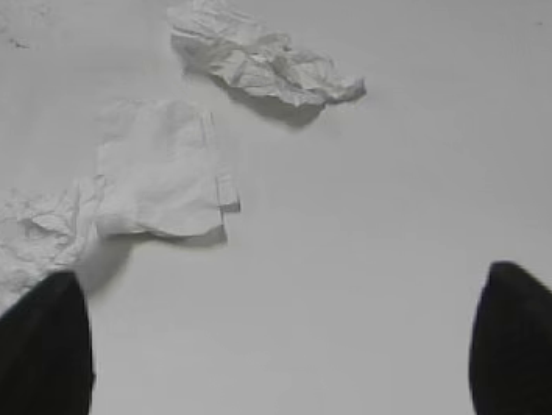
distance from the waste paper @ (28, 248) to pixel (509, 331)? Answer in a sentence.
My estimate is 27.8 cm.
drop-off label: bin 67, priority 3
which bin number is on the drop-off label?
The drop-off label says bin 67.
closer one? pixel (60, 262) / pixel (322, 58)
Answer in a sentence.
Pixel (60, 262) is closer to the camera.
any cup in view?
No, there's no cup in view.
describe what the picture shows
Crumpled and folded pieces of white paper or tissue lie on a plain pale surface, with two dark gripper fingers at the lower left and right edges.
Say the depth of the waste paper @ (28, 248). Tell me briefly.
34.4 cm.
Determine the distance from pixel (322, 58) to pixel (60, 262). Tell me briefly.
Around 19.3 cm.
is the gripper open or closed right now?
The gripper is open.
